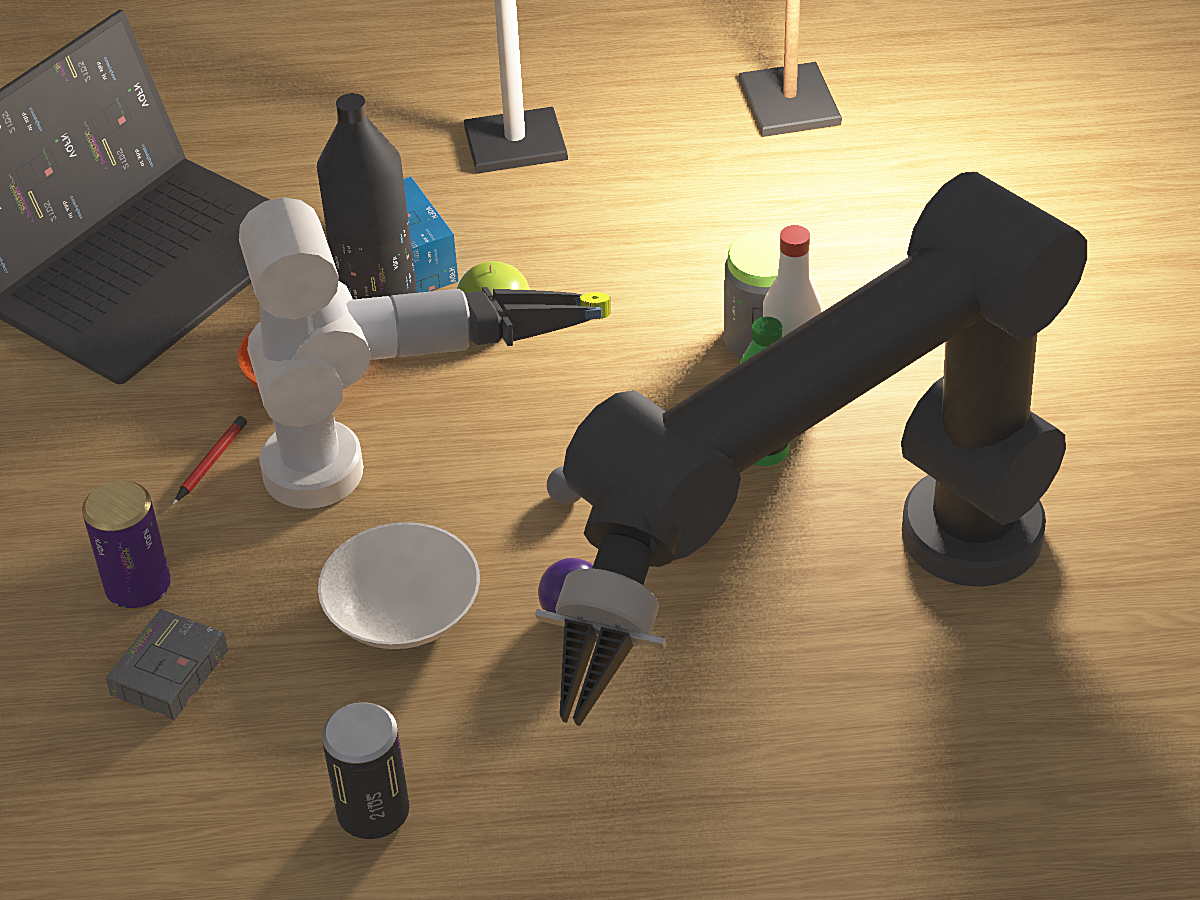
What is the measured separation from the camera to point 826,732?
209.4 centimetres

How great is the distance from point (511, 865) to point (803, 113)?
1.117 m

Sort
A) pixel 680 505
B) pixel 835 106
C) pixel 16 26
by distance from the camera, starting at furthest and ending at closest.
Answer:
pixel 16 26, pixel 835 106, pixel 680 505

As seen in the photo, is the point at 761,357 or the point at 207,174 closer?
the point at 761,357

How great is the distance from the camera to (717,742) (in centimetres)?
208.9

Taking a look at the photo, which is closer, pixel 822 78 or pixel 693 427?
pixel 693 427

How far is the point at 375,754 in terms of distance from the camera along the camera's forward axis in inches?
76.47

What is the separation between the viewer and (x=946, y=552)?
219.9 cm

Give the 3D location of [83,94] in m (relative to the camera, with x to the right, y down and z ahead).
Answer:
(-0.593, -0.408, 2.587)

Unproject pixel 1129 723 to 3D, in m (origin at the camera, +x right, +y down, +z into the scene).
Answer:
(0.491, 0.254, 2.090)

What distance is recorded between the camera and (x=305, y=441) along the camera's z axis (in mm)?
2273

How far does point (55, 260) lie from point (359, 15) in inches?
22.95

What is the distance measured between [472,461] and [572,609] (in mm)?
473

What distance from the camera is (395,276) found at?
2.407m

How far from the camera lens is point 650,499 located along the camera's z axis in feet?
6.312

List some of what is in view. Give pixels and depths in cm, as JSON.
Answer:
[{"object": "can", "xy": [366, 770], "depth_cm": 194.8}, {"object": "bowl", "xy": [399, 585], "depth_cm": 223.3}]

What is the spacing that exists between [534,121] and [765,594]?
792 millimetres

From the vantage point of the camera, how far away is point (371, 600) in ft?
7.284
